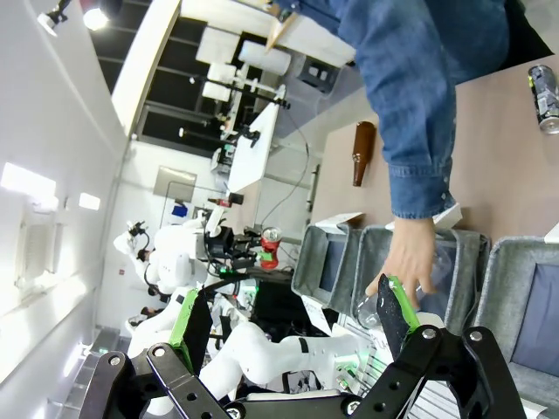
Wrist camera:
Which is closest to the camera between pixel (165, 41) and pixel (71, 178)?
pixel (71, 178)

Which one is deeper in the image, pixel (163, 114) or pixel (66, 281)?
pixel (163, 114)

Which would the camera see as farther away: pixel (105, 257) or pixel (370, 132)?
pixel (105, 257)

How long would a straight line from pixel (370, 132) to pixel (458, 154) be?
1.1 ft

Camera-to-pixel (458, 154) range?
1.9 ft

I need the actual distance from pixel (105, 257) to pixel (71, 178), not the on-screen one.
8.3 ft

